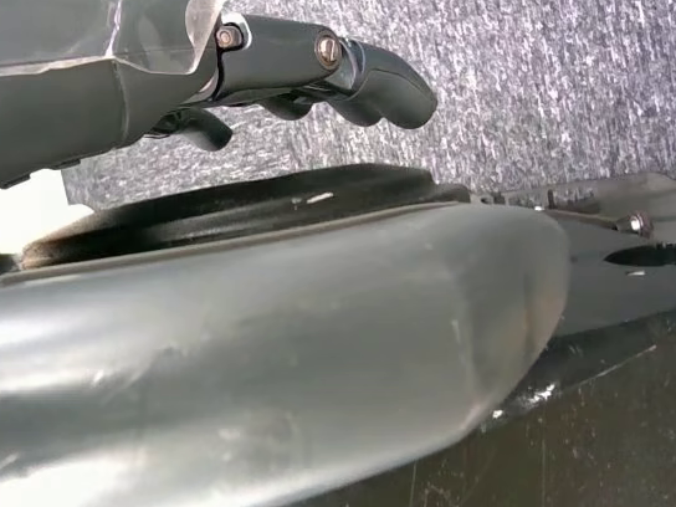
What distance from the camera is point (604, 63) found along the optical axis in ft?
2.12

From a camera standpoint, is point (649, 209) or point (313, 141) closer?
point (649, 209)

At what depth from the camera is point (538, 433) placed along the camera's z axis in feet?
0.38

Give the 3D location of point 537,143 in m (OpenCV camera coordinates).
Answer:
(0.250, -0.139, 0.698)

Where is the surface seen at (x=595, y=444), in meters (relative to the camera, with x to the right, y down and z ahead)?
(0.058, 0.043, 0.126)

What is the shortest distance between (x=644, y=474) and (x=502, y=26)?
2.224ft

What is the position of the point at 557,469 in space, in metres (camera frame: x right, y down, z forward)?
(0.047, 0.046, 0.119)

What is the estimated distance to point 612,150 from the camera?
654 millimetres

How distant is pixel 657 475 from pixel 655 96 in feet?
1.96

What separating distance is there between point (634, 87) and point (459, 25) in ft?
0.76

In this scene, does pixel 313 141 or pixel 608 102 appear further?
pixel 313 141

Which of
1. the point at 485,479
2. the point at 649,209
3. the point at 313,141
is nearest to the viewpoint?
the point at 485,479

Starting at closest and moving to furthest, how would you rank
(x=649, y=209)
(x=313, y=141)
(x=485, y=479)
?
(x=485, y=479)
(x=649, y=209)
(x=313, y=141)

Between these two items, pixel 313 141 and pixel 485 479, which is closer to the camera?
pixel 485 479

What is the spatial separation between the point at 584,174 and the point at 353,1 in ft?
1.35

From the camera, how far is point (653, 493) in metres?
0.14

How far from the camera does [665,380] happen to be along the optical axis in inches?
5.58

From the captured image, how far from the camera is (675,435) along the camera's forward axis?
0.14 m

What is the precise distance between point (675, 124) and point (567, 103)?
0.12 metres

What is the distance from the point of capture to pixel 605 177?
2.162ft

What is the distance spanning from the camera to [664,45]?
61.2 centimetres

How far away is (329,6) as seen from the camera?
0.82 meters

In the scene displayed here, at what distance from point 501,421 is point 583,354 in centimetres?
3.1
